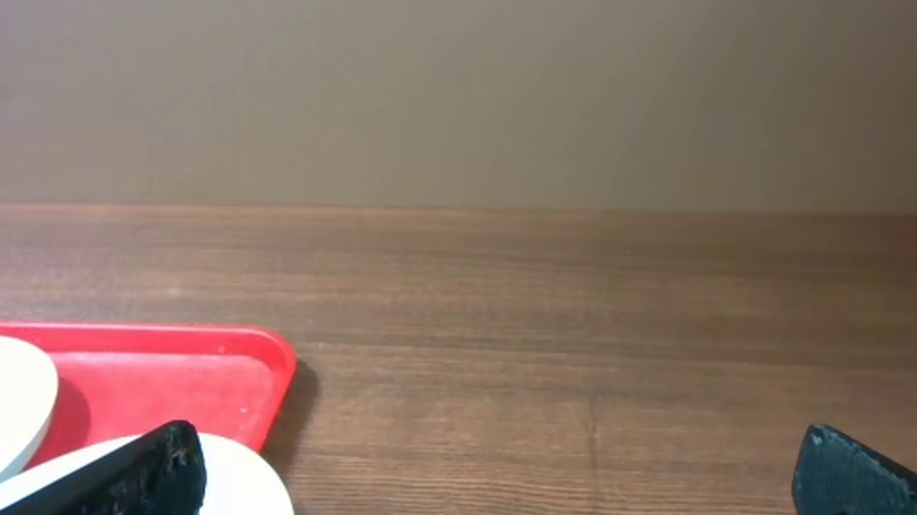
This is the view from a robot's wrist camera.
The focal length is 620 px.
find the forward offset of the red tray at x=149, y=377 from the fingertips along the approach axis
Reply in plain English.
=> 9.2 inches along the approach axis.
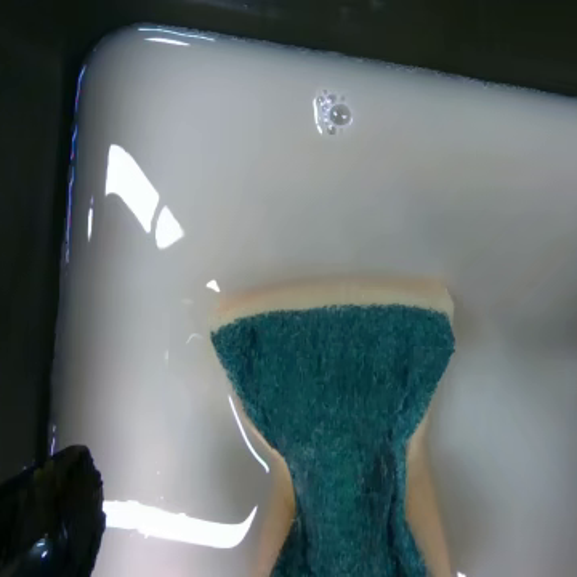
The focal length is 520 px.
find the forward offset of the sponge at x=334, y=347 from the fingertips along the approach axis
Reply in plain English.
=> 0.8 inches along the approach axis.
